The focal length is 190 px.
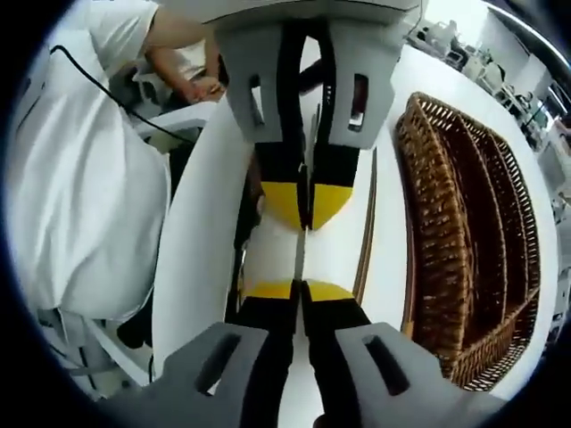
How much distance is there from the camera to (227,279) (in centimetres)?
11.9

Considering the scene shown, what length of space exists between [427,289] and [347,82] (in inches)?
5.88

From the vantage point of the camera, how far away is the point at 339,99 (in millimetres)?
71

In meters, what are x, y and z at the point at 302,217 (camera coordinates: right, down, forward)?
(0.004, 0.011, 0.123)

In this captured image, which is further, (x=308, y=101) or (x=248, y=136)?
(x=308, y=101)

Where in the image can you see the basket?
[464, 233]

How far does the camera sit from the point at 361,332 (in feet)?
0.186

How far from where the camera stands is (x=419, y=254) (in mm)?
127

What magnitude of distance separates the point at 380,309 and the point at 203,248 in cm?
14.0

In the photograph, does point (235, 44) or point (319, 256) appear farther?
point (319, 256)

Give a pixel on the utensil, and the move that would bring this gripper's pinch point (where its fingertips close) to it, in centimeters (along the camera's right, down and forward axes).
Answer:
(300, 254), offset (-0.9, -1.7, 0.2)

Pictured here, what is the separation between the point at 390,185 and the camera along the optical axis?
0.157 metres

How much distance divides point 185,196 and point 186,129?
28.0 cm

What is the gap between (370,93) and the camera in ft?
0.220

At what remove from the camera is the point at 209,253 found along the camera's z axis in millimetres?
126

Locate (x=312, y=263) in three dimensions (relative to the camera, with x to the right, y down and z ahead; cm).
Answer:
(1.1, 4.5, 12.7)

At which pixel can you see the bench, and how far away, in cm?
(196, 267), 12.0 cm

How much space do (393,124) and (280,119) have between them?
175 mm

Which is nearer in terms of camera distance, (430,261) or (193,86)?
(430,261)

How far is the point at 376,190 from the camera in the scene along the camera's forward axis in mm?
154
